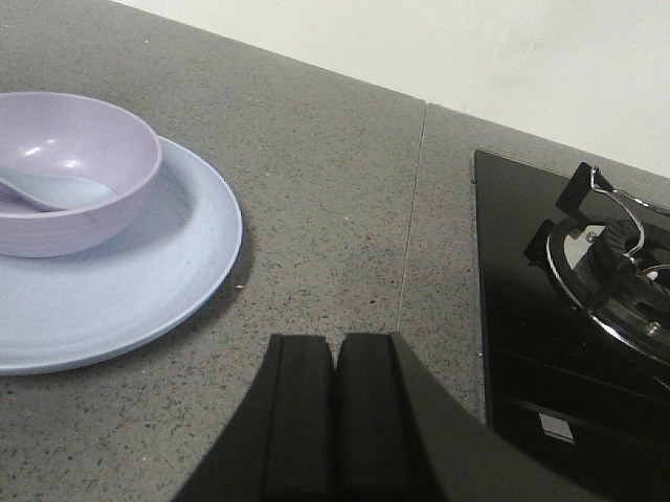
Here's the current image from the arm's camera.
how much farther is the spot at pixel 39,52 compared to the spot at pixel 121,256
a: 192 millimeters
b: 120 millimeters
a
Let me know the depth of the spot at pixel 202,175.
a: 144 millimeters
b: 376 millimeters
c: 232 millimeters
b
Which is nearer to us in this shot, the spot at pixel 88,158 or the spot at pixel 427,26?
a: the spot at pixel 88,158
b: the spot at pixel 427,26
a
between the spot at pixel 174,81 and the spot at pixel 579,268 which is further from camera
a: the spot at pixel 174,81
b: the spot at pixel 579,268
a
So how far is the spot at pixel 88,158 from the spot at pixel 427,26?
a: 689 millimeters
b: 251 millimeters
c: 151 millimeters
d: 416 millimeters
d
